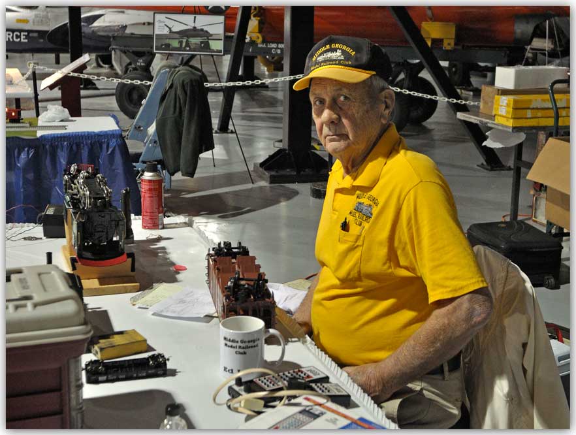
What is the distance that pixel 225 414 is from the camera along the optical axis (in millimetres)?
1689

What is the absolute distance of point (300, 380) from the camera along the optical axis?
1770mm

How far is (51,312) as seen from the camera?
143 centimetres

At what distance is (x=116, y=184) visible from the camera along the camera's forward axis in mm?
5543

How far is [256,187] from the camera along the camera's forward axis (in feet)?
24.4

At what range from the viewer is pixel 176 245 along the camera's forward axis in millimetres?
2996

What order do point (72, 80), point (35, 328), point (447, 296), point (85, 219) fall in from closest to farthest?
point (35, 328) < point (447, 296) < point (85, 219) < point (72, 80)

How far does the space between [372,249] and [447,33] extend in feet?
32.7

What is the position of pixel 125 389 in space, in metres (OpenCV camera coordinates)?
(-0.40, 0.43, 1.81)

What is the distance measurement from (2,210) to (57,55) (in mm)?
14944

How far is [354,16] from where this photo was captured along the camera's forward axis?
11930 millimetres

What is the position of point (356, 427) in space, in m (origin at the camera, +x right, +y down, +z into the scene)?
(0.15, 0.46, 1.61)

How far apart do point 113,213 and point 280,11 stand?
382 inches

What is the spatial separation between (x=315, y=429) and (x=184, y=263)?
1.32 meters

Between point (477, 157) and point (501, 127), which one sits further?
point (477, 157)

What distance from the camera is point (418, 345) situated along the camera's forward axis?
193cm

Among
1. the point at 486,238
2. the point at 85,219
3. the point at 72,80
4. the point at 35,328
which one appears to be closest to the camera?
the point at 35,328

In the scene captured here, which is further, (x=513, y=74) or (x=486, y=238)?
(x=513, y=74)

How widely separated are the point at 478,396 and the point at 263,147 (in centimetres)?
756

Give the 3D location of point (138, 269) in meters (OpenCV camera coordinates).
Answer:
(-0.56, 0.19, 2.72)

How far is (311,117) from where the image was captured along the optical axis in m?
7.78

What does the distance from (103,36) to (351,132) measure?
1169 cm

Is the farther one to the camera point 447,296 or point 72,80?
point 72,80
